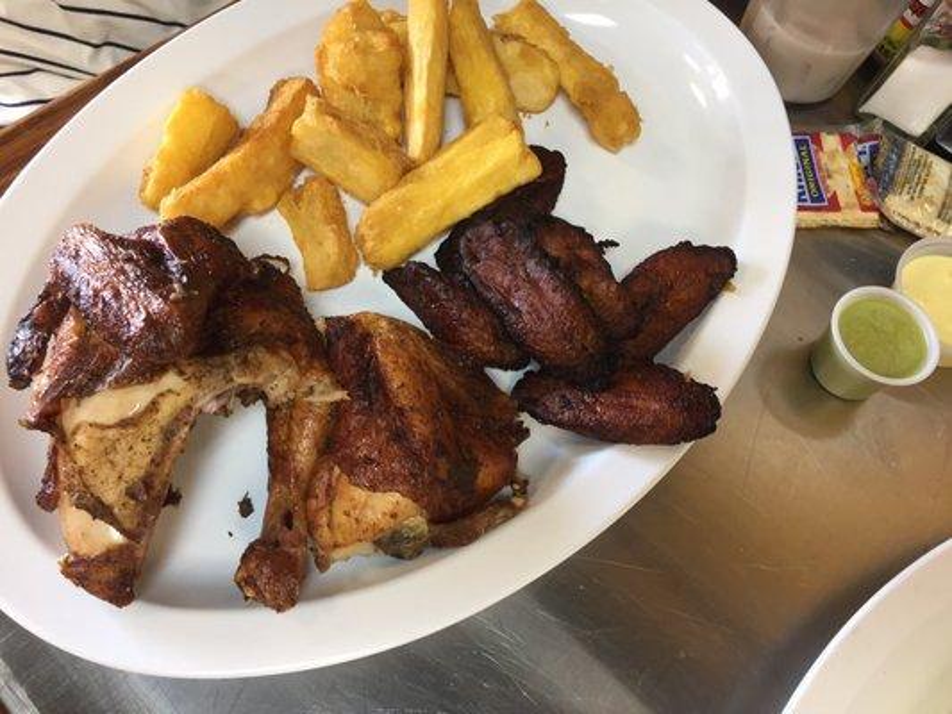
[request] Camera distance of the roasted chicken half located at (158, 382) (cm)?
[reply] 42.7 cm, roughly.
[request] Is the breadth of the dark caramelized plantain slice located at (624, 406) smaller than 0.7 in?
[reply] no
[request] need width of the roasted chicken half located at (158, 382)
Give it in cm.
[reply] I'd say 15.0 cm.
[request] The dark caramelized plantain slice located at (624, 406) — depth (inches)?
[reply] 17.6 in, roughly.
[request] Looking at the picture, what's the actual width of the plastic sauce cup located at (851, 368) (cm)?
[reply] I'd estimate 5.9 cm.
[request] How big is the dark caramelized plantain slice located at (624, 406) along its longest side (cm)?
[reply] Approximately 8.4 cm.
